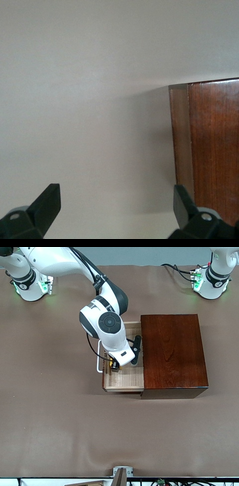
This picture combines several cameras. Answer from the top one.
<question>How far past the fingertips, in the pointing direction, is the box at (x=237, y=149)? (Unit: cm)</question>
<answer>The box at (x=237, y=149) is 20.8 centimetres ahead.</answer>
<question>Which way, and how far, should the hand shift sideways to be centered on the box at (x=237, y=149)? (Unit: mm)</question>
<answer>220 millimetres right or so.</answer>
